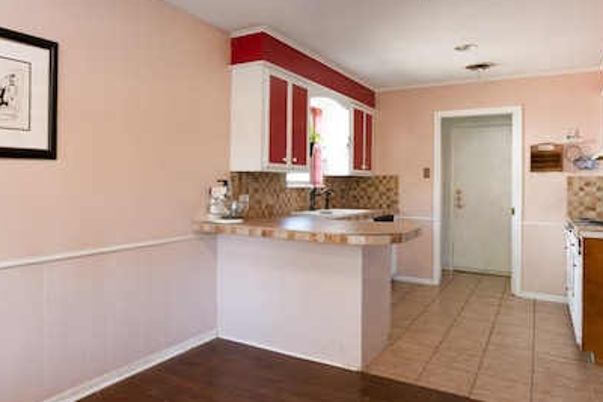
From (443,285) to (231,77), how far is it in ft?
11.6

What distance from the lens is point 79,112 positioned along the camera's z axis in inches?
90.1

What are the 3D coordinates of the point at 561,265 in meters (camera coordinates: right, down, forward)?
(2.67, 0.67, 4.68)

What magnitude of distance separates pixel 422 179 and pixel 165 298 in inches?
141

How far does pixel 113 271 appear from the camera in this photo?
2510 mm

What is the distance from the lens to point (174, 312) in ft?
9.67

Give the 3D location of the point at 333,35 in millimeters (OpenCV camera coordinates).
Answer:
(248, -1335, 3509)

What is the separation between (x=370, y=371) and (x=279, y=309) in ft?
2.38

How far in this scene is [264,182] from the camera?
392 cm

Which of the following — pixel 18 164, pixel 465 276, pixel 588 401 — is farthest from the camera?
pixel 465 276

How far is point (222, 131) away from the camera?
3.37 meters

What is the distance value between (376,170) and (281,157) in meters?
2.36

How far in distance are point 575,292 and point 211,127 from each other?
9.96 ft

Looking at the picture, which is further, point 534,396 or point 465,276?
point 465,276

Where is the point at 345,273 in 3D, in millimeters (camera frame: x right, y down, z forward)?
(277, 470, 2823)

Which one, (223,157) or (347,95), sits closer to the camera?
(223,157)

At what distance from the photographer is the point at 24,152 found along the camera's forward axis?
6.64 ft

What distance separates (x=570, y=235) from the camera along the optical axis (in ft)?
12.8

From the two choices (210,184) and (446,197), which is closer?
(210,184)

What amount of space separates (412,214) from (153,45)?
3.75m

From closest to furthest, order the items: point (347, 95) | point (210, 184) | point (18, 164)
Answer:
point (18, 164) < point (210, 184) < point (347, 95)

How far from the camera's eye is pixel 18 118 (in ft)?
6.59

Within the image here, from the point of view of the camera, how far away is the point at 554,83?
473cm
